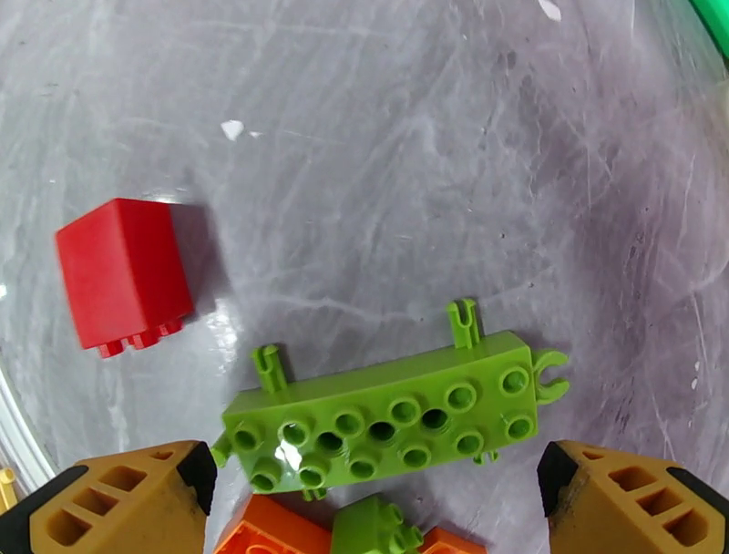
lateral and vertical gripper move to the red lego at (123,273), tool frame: left by 7.1 centimetres; up by 4.6 centimetres
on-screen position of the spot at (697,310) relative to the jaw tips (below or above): above
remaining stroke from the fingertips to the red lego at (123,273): 2.1 centimetres
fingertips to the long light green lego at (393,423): 1.5 centimetres
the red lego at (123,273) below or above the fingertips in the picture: above
